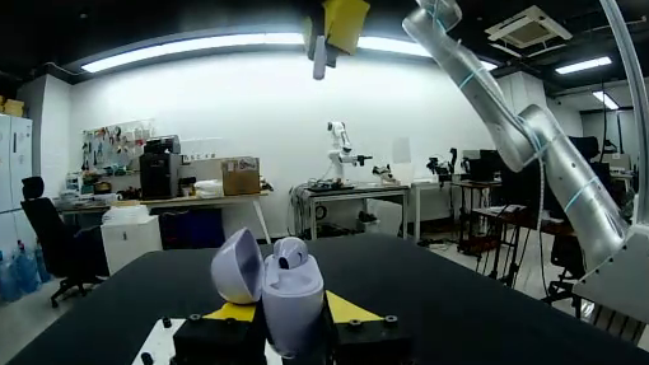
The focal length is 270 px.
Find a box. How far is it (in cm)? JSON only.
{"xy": [241, 171], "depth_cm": 243.8}
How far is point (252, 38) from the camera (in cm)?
256.5
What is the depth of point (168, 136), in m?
2.642
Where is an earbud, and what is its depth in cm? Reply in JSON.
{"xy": [292, 254], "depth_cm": 11.0}
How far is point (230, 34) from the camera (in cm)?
246.2
